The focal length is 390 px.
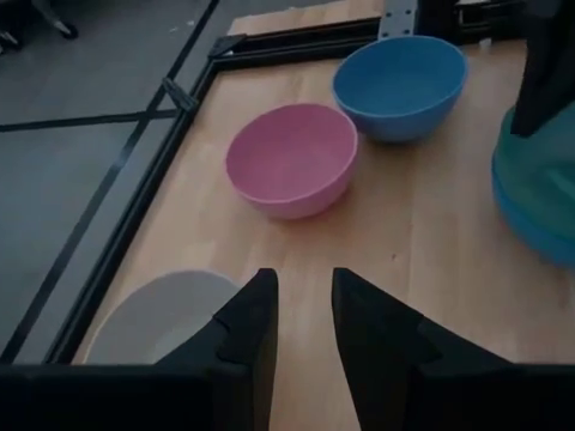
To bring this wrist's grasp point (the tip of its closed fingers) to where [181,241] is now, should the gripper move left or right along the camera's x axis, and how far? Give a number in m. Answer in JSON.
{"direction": "left", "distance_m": 0.139}

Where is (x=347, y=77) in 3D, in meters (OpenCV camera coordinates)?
(0.077, -0.176, 0.498)

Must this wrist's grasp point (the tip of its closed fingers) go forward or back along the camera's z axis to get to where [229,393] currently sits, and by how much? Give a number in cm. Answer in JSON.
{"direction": "back", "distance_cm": 6.8}

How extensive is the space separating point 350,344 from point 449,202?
1.209ft

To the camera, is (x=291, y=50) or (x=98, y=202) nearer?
(x=291, y=50)

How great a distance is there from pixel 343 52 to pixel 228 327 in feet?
2.06

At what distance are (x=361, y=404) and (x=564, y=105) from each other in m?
0.27

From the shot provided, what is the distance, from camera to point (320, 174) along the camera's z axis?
18.11 inches

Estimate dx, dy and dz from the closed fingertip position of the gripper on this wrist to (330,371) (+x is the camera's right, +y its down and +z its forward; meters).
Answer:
(0.032, 0.119, 0.236)

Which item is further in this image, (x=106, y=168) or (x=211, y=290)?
(x=106, y=168)

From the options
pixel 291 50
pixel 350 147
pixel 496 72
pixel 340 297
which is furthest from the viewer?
pixel 291 50

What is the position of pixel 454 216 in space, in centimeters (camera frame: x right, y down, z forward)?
(17.4, 0.1, 40.9)

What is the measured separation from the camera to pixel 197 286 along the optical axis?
0.37 metres

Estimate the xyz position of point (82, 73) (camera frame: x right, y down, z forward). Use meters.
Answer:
(-1.345, -0.929, 2.479)

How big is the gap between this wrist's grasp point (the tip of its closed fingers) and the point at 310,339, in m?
0.28

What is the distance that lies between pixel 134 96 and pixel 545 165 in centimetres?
217.3

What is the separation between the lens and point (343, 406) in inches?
12.84

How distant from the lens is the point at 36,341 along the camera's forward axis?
1286 millimetres

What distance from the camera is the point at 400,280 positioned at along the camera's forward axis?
14.97 inches

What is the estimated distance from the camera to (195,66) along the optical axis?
85.71 inches

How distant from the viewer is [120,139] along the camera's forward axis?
191.8 cm

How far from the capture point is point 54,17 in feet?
9.30

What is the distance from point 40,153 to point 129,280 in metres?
1.97

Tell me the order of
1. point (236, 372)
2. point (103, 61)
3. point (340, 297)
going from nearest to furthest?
point (236, 372) → point (340, 297) → point (103, 61)

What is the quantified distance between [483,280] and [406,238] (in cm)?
8.1

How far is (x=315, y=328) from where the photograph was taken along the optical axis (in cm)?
37.2
